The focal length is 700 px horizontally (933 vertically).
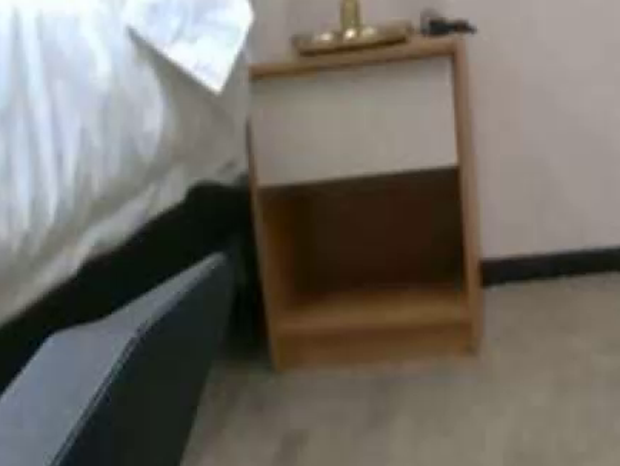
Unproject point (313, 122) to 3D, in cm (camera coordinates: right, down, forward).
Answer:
(1.1, -14.5, 125.7)

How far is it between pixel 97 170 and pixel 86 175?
26 millimetres

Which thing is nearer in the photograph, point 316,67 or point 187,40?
point 187,40

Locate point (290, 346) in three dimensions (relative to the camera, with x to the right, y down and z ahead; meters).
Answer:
(-0.032, 0.163, 1.374)

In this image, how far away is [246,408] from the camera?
1.273m

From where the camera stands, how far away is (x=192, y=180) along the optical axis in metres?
1.133

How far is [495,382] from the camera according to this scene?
117.7 cm

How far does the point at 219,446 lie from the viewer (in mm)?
1170

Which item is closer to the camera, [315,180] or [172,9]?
[172,9]

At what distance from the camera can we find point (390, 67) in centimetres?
120.6

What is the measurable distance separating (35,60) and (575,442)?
78.0 cm

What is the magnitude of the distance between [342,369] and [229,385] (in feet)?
0.699

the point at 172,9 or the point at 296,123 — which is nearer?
the point at 172,9

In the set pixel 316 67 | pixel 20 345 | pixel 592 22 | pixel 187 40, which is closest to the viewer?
pixel 20 345

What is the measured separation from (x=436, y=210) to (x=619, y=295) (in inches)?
16.34

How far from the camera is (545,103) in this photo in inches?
57.99

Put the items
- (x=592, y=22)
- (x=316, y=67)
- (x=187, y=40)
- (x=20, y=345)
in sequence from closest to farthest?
(x=20, y=345)
(x=187, y=40)
(x=316, y=67)
(x=592, y=22)

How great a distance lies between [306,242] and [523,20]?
1.931ft

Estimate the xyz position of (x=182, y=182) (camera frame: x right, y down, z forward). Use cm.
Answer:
(-18.2, -5.6, 110.3)

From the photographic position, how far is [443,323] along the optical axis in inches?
50.97

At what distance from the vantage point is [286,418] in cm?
121.3

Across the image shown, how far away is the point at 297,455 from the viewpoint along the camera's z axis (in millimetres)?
1104

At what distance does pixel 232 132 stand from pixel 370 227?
0.458 m
